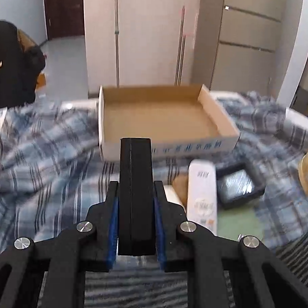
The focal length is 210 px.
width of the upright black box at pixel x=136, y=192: 1.9 cm
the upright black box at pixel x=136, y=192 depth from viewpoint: 10.9 cm
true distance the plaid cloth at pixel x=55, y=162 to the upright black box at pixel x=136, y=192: 23.8 cm
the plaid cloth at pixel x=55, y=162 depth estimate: 31.0 cm
